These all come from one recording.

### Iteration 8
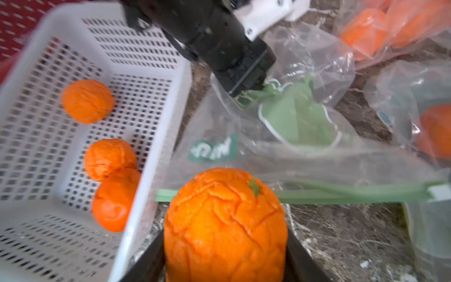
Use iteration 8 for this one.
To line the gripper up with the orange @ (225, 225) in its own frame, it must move 0.030m up.

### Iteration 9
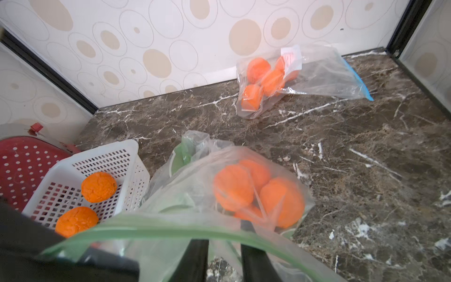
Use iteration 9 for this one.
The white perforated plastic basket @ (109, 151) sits 0.405m from the gripper's fingertips.
